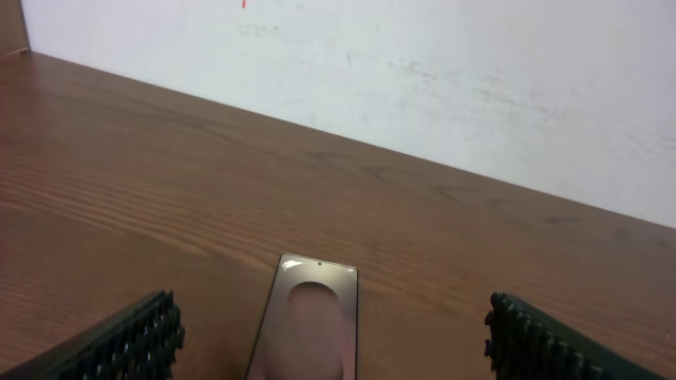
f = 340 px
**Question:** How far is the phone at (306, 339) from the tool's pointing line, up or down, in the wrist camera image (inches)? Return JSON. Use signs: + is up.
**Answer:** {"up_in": -5.7}

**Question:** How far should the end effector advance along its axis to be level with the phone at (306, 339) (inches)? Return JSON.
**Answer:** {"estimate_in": 4.5}

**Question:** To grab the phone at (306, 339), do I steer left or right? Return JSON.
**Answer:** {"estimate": "left"}

